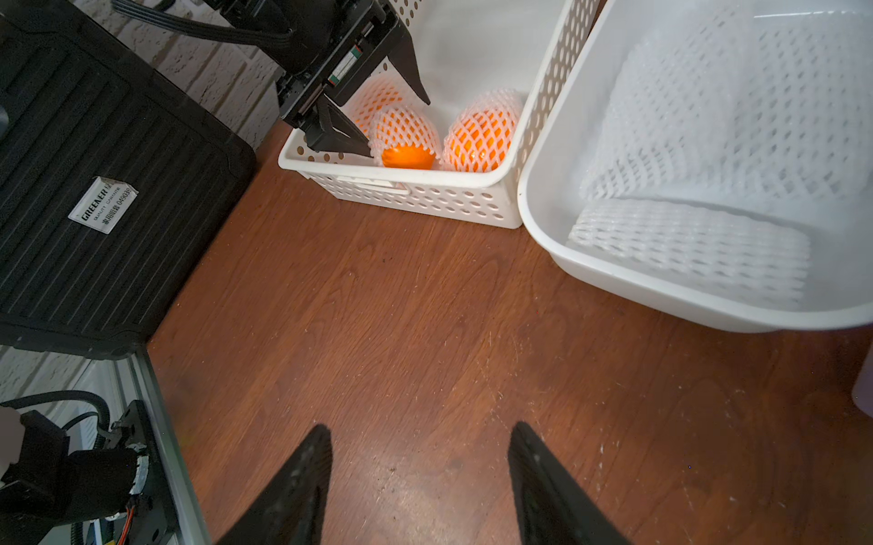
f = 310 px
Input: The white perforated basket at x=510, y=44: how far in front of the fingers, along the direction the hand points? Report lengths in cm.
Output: 33.1 centimeters
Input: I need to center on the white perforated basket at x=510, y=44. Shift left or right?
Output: right
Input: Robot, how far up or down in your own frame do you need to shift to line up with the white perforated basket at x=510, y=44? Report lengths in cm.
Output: 14.2 centimeters up
